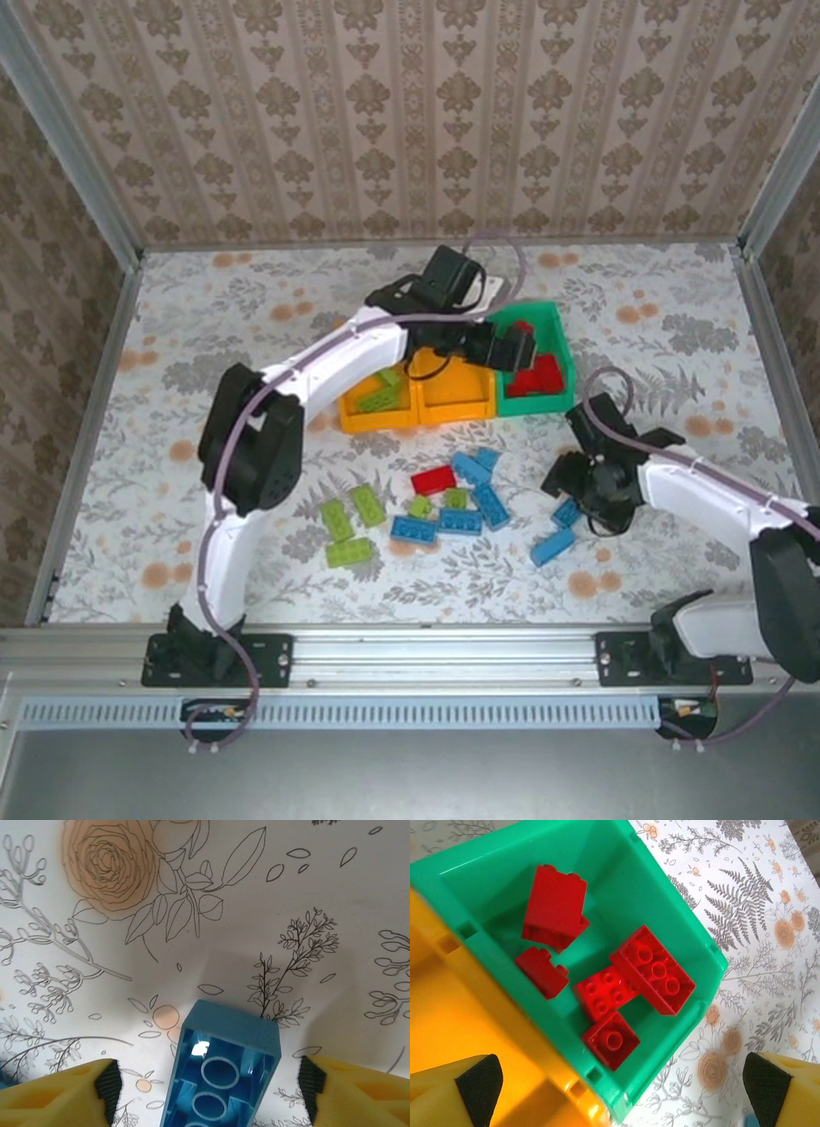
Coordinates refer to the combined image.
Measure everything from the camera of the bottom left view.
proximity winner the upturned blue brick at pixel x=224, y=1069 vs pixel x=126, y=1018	The upturned blue brick at pixel x=224, y=1069
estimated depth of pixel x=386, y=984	8.3 cm
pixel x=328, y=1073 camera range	7.4 cm
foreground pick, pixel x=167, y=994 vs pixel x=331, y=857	Pixel x=331, y=857
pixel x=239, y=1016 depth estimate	9.4 cm
